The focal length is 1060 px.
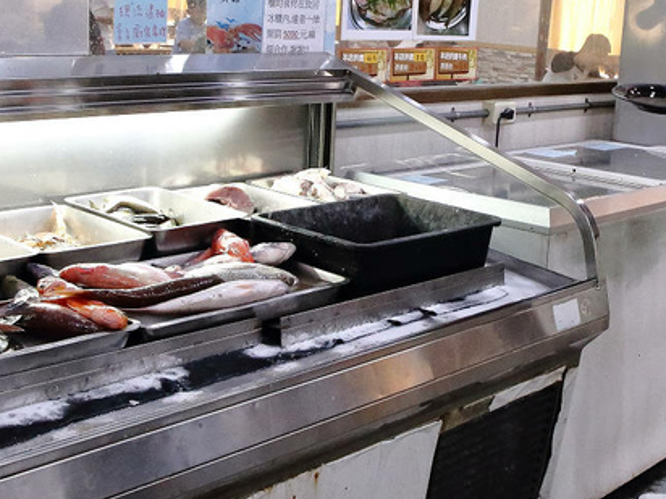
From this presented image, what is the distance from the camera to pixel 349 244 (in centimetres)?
202

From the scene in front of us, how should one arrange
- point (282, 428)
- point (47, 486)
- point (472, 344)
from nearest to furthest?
point (47, 486) < point (282, 428) < point (472, 344)

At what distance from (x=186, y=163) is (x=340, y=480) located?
3.36 feet

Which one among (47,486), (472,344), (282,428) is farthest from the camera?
(472,344)

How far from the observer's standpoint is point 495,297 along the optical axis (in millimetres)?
2244

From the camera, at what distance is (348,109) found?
313 centimetres

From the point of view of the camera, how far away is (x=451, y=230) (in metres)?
2.15

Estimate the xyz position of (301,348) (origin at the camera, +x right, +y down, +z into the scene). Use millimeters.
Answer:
(-53, 174, 1917)

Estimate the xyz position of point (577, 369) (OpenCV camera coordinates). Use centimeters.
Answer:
(64, 31, 274)

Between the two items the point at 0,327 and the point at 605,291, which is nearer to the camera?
the point at 0,327

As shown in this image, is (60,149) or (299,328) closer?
(299,328)

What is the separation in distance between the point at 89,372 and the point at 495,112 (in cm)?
235

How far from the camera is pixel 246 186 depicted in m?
2.67

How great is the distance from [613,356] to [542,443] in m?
0.57

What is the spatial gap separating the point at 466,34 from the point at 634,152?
88cm

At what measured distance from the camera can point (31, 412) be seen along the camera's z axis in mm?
1639

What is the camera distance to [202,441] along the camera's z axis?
1.66 meters

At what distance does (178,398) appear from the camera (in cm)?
169

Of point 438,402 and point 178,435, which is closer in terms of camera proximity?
point 178,435

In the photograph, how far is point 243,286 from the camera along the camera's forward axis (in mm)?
1929

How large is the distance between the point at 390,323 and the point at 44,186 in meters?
0.90

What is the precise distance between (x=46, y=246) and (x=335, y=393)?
2.35 ft

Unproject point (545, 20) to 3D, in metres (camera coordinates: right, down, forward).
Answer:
(0.83, -0.89, 4.00)
